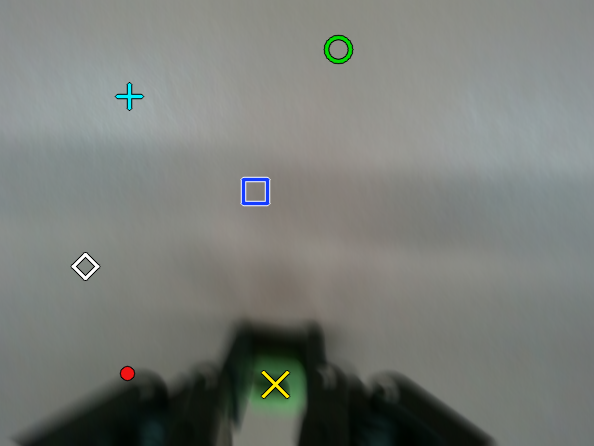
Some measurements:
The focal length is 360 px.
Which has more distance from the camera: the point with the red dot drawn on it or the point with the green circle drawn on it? the point with the red dot drawn on it
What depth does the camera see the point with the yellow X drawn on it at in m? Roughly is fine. about 0.15 m
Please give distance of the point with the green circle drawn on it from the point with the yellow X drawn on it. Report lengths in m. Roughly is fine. about 0.14 m
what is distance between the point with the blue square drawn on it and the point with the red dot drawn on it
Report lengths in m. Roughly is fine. about 0.10 m
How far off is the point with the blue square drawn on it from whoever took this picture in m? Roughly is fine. about 0.15 m
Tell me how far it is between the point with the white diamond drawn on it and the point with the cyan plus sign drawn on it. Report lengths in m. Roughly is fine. about 0.07 m
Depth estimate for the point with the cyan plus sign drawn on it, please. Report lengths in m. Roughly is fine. about 0.14 m
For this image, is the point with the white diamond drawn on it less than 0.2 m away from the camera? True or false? true
